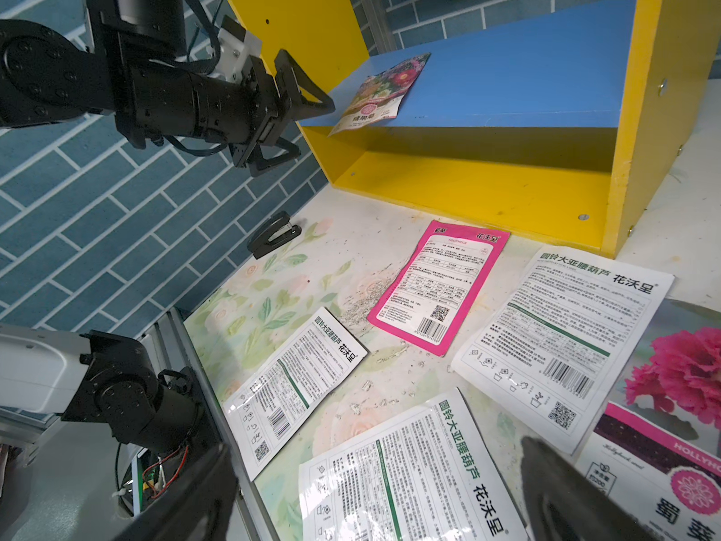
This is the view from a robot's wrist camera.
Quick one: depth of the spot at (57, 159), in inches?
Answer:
18.8 inches.
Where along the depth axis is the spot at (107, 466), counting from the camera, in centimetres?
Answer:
42.2 centimetres.
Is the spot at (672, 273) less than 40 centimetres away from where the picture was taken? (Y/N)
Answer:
Y.
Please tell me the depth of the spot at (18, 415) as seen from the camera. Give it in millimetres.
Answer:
536 millimetres.
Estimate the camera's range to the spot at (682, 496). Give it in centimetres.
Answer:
18.0 centimetres.
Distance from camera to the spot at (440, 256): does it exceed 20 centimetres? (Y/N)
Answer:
Y.
